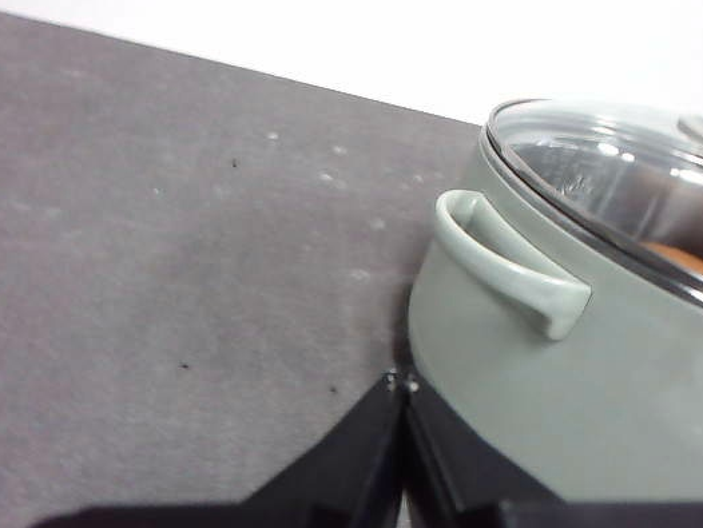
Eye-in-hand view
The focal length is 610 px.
For the fingers to line up with the steamer at (x=607, y=372), the hand should shift 74 mm right.
Only counting the approach direction, the steamer at (x=607, y=372) is forward of the fingertip plane by 75 mm.
